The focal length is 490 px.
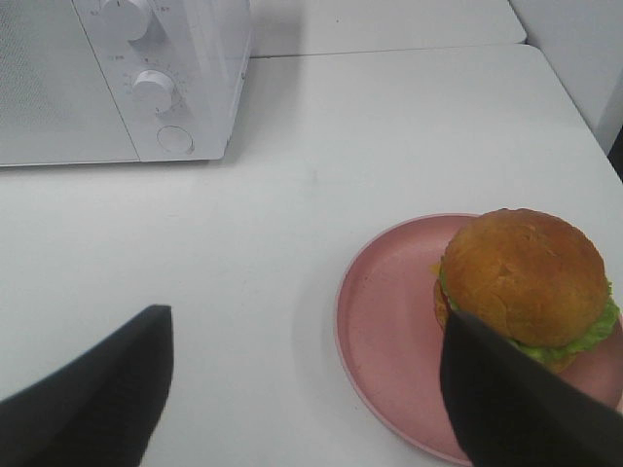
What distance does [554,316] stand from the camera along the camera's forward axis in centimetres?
29.5

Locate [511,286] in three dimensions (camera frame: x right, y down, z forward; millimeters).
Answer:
(121, 43, 297)

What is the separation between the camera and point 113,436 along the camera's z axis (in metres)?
0.08

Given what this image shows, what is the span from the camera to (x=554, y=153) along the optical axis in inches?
19.51

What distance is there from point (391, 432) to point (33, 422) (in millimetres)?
301

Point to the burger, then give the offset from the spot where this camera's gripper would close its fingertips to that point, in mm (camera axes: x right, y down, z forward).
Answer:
[526,278], offset (129, 7, 176)

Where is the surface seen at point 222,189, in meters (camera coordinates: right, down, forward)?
(-0.097, -0.028, 0.526)

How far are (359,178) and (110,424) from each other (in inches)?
17.42

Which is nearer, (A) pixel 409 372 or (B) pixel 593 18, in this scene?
(A) pixel 409 372

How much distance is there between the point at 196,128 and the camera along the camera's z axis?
49.9 centimetres

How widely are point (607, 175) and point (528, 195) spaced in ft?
0.26

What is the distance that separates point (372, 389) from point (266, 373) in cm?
8.8

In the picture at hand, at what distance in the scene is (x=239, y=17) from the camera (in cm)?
63.9

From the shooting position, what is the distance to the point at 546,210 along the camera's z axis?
44.7cm

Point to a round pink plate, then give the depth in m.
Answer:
(388, 321), 0.381 m

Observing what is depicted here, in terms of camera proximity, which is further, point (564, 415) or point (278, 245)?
point (278, 245)

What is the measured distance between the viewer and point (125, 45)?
0.43m

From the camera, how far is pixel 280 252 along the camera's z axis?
1.491ft

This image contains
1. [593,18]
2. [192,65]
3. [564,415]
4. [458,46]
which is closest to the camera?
[564,415]
